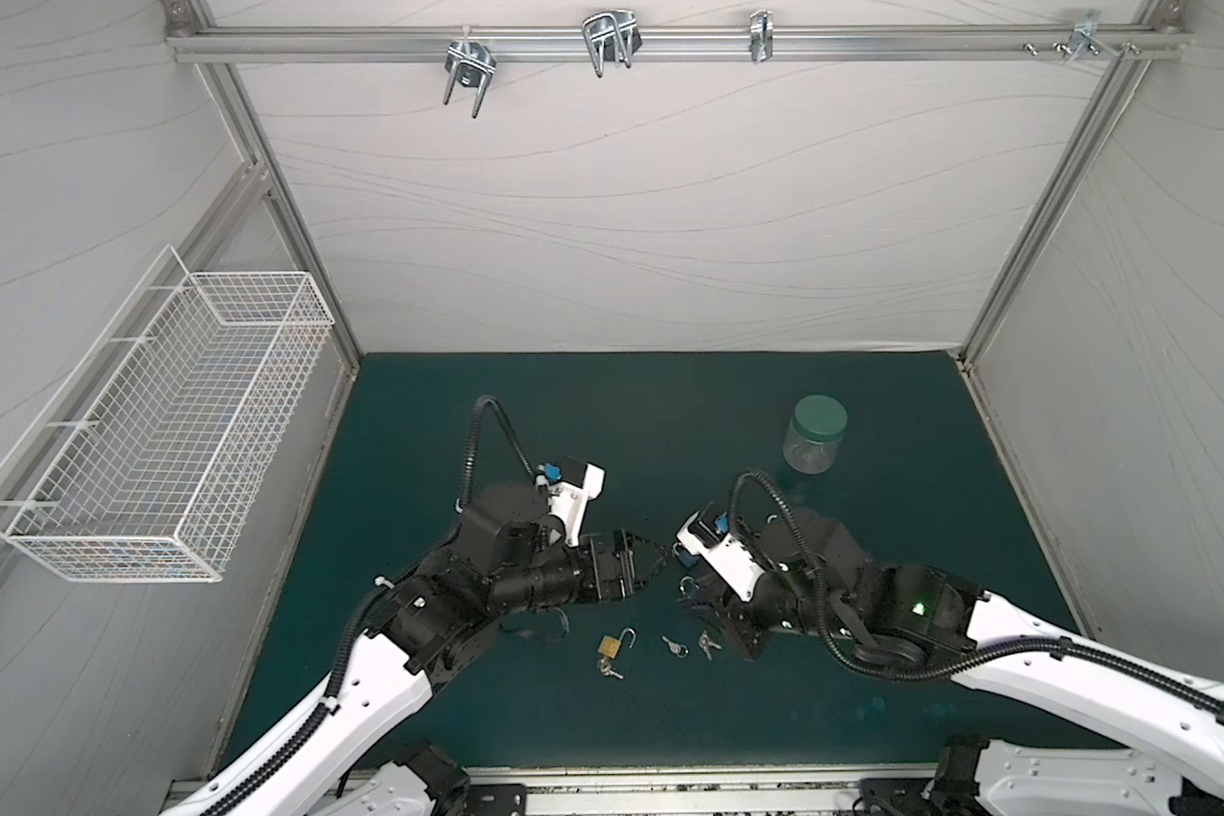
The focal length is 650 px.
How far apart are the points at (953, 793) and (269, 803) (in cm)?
61.6
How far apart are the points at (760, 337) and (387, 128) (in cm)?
72.8
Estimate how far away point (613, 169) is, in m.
0.968
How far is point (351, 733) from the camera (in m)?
0.462
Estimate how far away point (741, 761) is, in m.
0.801
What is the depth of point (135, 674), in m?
0.715
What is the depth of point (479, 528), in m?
0.536
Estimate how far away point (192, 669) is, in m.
0.816
